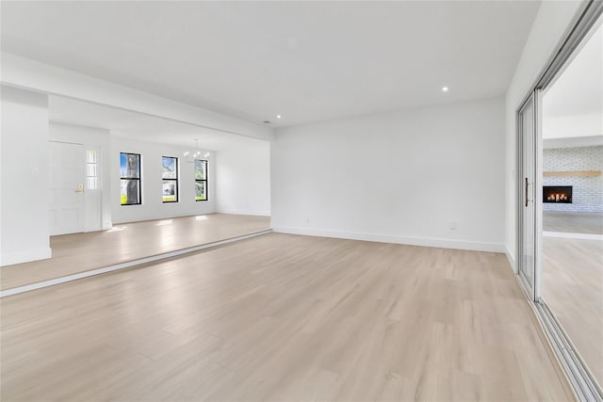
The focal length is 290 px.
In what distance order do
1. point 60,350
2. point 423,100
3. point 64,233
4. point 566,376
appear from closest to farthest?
point 566,376 → point 60,350 → point 423,100 → point 64,233

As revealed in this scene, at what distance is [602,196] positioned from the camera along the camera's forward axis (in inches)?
366

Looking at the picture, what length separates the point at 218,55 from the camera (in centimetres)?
311

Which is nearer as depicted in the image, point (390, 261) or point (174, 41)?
point (174, 41)

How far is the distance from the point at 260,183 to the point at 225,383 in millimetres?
8873

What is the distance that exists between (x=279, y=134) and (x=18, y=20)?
4822mm

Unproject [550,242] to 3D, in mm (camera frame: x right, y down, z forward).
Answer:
(4517, 751, 5184)

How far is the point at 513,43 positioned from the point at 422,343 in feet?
9.94

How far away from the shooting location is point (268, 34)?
8.81 feet

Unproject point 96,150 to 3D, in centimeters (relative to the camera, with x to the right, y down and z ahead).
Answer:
(-500, -124, 698)

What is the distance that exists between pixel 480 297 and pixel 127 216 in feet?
29.1

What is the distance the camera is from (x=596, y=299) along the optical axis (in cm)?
261

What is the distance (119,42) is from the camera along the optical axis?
2846mm

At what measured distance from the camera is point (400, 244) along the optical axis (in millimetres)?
5434

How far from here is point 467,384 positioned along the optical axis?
5.22 feet

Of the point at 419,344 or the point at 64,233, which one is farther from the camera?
the point at 64,233

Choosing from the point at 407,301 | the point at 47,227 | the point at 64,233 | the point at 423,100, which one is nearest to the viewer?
the point at 407,301

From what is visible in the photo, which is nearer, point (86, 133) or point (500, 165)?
point (500, 165)

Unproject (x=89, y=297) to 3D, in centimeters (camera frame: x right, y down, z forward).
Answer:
(-217, 99, 293)

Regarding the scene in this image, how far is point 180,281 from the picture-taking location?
11.2ft

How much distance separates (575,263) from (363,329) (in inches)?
140

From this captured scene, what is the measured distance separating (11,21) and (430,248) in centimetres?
600

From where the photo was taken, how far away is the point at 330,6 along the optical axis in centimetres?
227
